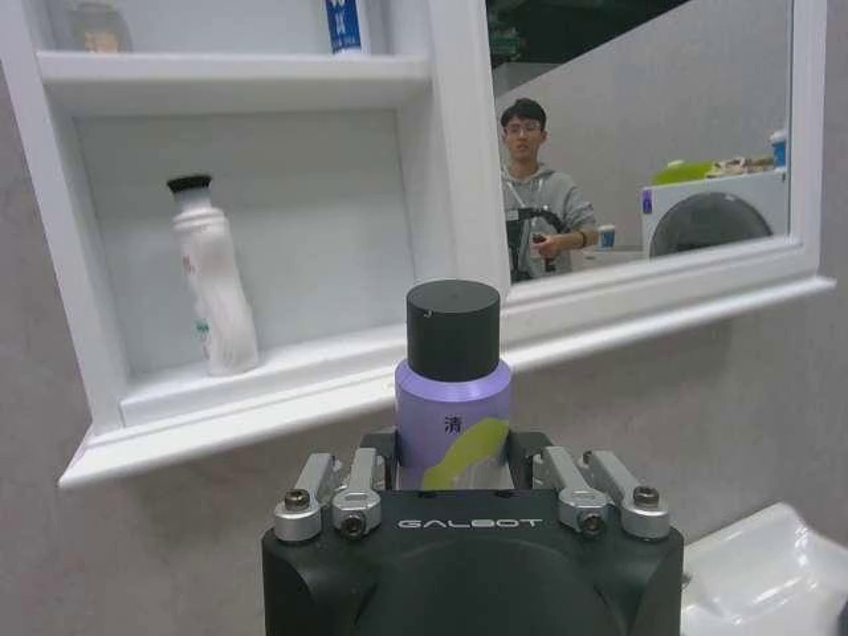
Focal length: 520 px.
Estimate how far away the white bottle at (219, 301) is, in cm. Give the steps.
Physical size ≈ 14.6 cm
Opposite edges: (192, 176), (236, 373)
Size in pixels = √((236 − 192)² + (373 − 176)²) = 202 px
Distance from the camera = focal length × physical size ÷ size in pixels = 520 × 14.6 ÷ 202 = 37.6 cm
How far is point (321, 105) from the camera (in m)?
0.44
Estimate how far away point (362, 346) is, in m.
0.43
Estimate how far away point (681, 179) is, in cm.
55.2
